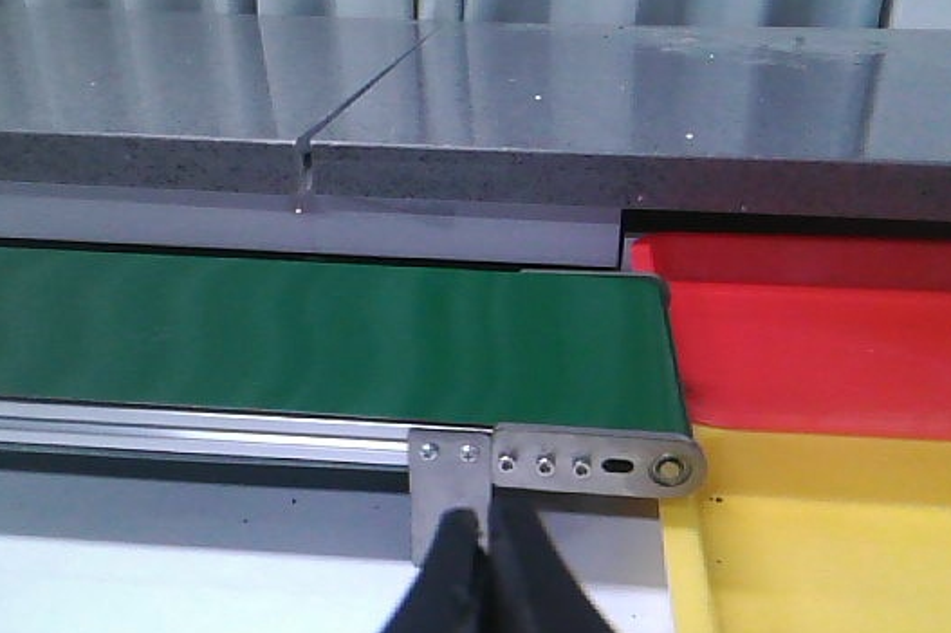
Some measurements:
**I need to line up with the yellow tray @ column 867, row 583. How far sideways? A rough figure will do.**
It's 0.15 m to the right.

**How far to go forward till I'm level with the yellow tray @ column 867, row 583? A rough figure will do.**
Roughly 0.21 m.

